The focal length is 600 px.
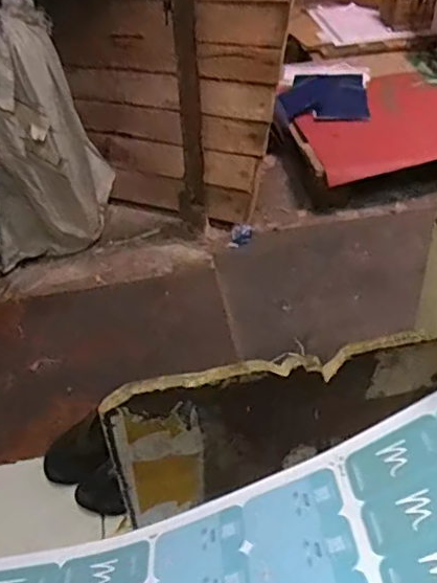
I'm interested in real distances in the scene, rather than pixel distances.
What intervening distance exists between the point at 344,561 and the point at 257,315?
951 millimetres

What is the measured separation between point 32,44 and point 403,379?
1.114m

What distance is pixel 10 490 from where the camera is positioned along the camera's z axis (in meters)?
1.099

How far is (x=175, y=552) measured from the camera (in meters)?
0.558

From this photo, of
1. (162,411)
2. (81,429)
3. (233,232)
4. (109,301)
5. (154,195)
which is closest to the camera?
(162,411)

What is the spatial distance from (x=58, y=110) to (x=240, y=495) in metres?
1.163

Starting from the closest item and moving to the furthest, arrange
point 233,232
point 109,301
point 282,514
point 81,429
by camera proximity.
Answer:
point 282,514, point 81,429, point 109,301, point 233,232

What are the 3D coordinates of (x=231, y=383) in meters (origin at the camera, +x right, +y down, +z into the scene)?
(0.015, 0.105, 0.679)

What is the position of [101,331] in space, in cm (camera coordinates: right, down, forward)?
(-27.5, 9.6, 143.3)

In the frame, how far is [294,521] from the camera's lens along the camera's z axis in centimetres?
52.1

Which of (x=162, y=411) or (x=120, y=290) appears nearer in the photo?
(x=162, y=411)

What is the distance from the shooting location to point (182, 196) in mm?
1642

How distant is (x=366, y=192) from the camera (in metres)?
1.802

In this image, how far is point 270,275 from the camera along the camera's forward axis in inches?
60.96

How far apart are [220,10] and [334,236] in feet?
2.094

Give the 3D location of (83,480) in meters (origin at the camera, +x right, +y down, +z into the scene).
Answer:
(-0.244, 0.342, 1.072)

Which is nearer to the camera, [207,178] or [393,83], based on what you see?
[207,178]

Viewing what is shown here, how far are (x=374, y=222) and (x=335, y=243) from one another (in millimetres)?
152

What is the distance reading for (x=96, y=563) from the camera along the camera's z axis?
1.911ft

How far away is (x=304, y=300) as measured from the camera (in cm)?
146.2

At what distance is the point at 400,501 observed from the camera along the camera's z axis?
48.2 centimetres

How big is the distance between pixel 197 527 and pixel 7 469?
69.5 cm
